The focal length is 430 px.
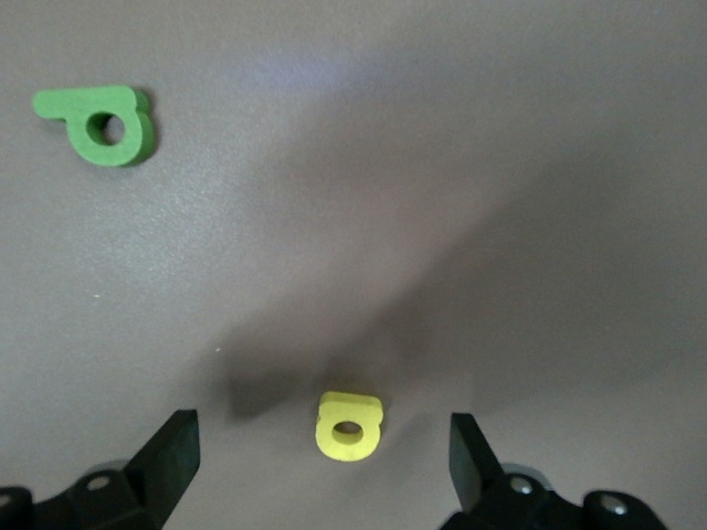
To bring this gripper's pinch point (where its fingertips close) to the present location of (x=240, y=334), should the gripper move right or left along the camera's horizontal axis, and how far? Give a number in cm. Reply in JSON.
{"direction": "left", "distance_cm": 3.3}

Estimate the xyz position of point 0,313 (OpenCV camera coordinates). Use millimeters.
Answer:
(-132, 17, 158)

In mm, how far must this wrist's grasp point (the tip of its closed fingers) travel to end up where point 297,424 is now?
13

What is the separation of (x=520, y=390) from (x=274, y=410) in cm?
9.6

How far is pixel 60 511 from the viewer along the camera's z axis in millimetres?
100

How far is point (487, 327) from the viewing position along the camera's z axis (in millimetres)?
160

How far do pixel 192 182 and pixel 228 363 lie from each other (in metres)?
0.068

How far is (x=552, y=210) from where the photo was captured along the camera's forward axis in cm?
15.1

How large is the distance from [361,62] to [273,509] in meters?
0.176

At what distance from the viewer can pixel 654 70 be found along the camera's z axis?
0.463ft

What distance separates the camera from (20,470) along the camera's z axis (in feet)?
0.563

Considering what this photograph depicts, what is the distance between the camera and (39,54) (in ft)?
0.456

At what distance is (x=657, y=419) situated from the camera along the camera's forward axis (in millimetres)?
169

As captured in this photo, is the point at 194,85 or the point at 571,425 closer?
the point at 194,85

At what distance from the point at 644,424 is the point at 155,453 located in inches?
7.08

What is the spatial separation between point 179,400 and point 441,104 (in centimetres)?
14.6

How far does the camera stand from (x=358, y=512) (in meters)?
0.177

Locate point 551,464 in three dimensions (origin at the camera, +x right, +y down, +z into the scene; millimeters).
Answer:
(80, 81, 173)

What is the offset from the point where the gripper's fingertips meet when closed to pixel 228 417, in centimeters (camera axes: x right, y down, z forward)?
(-4.0, 0.0, 0.4)

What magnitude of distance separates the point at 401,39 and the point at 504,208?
2.62 inches

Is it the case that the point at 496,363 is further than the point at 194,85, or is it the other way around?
the point at 496,363

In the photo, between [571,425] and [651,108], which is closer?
[651,108]

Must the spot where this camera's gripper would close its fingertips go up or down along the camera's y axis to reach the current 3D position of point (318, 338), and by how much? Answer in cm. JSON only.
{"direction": "up", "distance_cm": 3.3}

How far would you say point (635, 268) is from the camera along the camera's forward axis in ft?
0.511

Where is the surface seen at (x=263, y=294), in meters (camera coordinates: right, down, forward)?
(-0.034, 0.010, 0.157)
